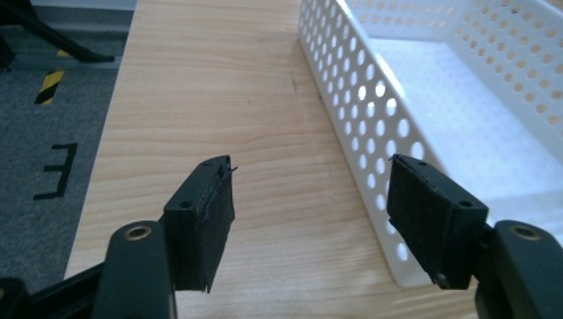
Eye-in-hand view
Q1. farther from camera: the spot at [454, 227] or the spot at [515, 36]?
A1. the spot at [515, 36]

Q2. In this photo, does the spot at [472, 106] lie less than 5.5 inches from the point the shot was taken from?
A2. no

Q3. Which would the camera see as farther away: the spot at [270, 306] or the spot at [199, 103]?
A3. the spot at [199, 103]

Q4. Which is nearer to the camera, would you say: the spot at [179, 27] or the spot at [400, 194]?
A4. the spot at [400, 194]

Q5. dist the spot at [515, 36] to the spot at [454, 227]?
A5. 12.0 inches

